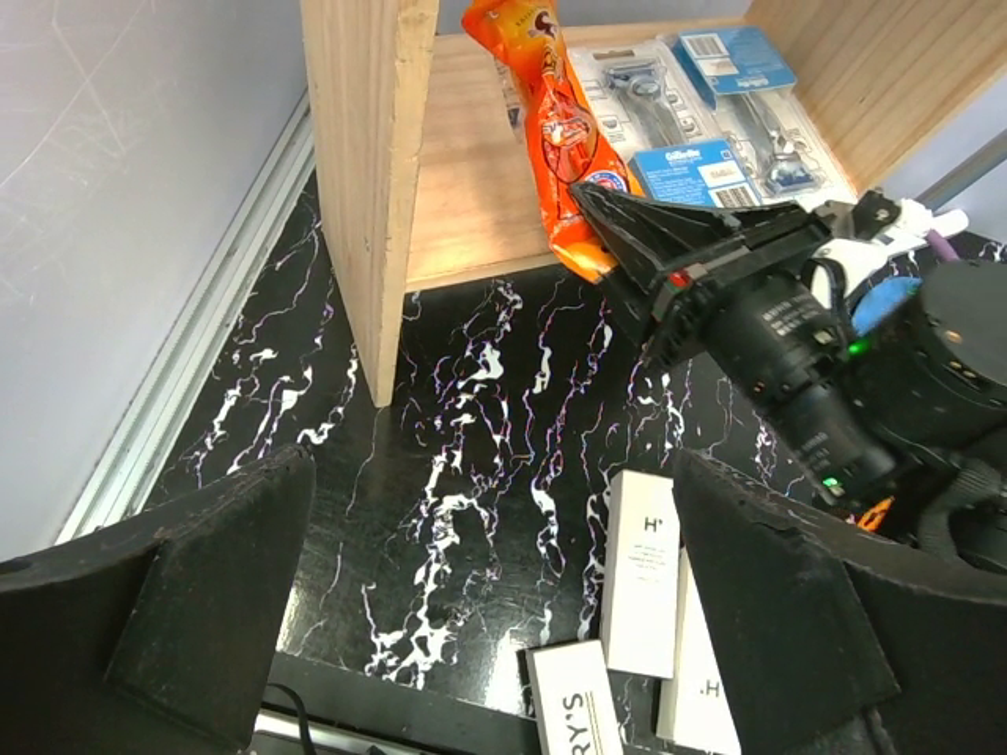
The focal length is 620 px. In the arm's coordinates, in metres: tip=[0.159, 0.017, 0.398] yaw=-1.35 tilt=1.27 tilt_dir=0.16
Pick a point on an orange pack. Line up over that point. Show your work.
Orange pack: pixel (520, 30)
Spot straight below the gripper: (407, 588)
Error right in the image ≈ 0.023 m
Error up in the image ≈ 0.261 m
Image right, in the arm's axes = (cos(yaw), sin(yaw)) = (cos(-1.35), sin(-1.35)) = (0.219, -0.976)
Image up, in the arm's axes = (-sin(yaw), cos(yaw)) = (0.976, 0.219)
Move = error right × image right + error up × image up = 0.023 × (0.219, -0.976) + 0.261 × (0.976, 0.219) = (0.260, 0.035) m
Goal = tip + move = (0.159, 0.017) + (0.260, 0.035) = (0.419, 0.052) m
Distance to move = √(0.260² + 0.035²) = 0.262 m
Already lined up (within 0.02 m)? 0.262 ≥ 0.02, so no
